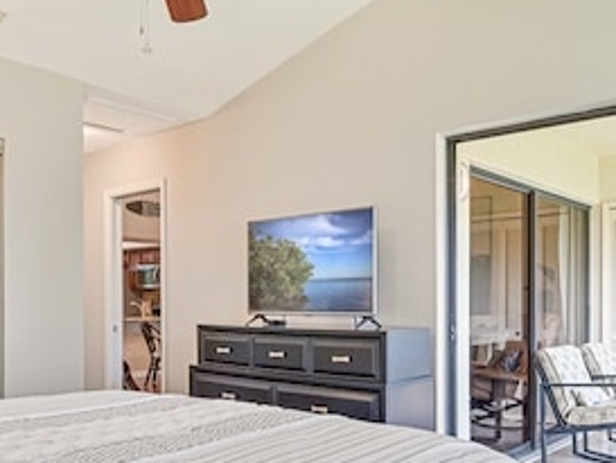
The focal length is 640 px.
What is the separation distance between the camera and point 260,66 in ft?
15.0

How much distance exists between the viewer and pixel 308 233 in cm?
413

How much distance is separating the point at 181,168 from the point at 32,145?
4.69ft

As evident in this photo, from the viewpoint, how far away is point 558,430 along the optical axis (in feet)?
15.0

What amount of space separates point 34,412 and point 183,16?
1.67 meters

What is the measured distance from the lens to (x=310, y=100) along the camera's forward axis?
4.41m

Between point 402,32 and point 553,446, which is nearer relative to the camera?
point 402,32

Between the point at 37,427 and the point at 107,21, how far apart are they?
258 cm

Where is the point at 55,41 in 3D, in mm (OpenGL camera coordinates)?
(-1409, 1037, -3788)

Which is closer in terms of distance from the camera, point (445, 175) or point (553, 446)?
point (445, 175)

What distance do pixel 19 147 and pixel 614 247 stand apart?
144 inches

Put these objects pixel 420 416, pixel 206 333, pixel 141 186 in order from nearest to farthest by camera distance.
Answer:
pixel 420 416 < pixel 206 333 < pixel 141 186

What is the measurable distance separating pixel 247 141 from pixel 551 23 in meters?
2.24

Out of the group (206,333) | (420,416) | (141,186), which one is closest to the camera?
(420,416)

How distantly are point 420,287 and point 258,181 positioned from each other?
5.00 feet

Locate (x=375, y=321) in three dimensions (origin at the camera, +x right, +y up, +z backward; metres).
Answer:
(0.41, -0.56, -3.80)

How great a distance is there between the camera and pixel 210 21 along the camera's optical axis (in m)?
3.96

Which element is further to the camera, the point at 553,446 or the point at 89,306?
the point at 89,306

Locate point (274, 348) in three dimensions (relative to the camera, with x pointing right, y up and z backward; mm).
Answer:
(-202, -729, -3854)

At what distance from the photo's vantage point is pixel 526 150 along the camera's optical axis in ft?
14.7

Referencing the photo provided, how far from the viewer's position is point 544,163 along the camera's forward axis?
4.60 metres

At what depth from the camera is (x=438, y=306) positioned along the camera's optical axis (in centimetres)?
369

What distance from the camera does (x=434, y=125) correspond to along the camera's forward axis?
3752mm
